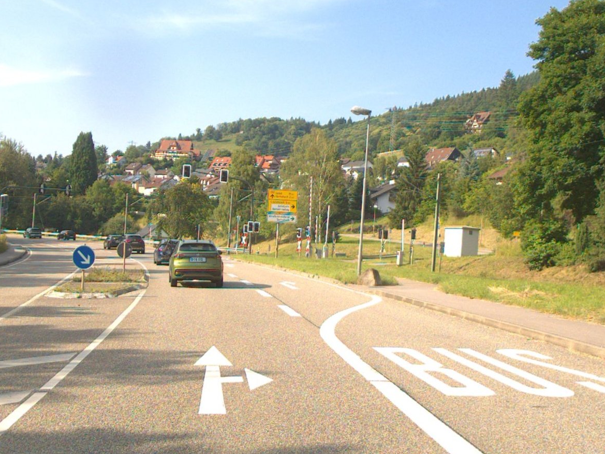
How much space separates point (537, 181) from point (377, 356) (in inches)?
1917

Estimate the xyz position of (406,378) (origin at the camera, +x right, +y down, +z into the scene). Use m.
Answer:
(1.24, 1.72, 9.99)

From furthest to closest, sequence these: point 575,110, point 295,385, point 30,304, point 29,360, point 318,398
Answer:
point 575,110, point 30,304, point 29,360, point 295,385, point 318,398

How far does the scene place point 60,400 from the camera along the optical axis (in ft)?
26.5

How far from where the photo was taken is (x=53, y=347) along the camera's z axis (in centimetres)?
1211

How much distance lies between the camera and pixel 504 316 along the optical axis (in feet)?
58.4

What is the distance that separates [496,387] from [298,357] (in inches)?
119

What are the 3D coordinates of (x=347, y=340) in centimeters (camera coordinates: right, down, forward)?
(74, 179, 1380)

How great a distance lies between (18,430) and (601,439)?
15.8ft

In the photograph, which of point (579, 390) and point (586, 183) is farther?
point (586, 183)

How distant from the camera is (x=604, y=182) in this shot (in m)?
53.7

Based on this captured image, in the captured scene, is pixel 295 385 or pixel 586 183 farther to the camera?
pixel 586 183

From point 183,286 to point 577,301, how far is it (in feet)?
39.1

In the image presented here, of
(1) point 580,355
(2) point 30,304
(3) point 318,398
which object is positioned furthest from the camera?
(2) point 30,304

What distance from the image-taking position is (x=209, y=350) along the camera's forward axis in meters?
12.1

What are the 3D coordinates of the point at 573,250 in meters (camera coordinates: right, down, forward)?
(18.12, 1.55, 56.89)

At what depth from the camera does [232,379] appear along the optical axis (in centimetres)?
969

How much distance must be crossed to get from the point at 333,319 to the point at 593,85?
136ft

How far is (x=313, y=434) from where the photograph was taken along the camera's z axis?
22.8ft

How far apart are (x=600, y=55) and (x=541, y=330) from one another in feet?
131

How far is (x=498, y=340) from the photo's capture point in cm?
1437

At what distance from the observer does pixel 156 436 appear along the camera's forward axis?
6.64m

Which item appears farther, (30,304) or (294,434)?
(30,304)
